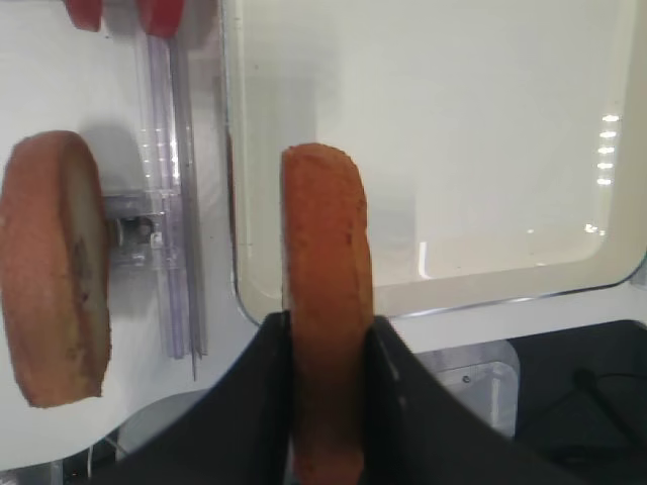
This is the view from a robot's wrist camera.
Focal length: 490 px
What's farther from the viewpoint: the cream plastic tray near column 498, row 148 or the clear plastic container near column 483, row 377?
The clear plastic container lies farther out.
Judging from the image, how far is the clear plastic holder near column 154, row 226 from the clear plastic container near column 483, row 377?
It's about 48.8 cm.
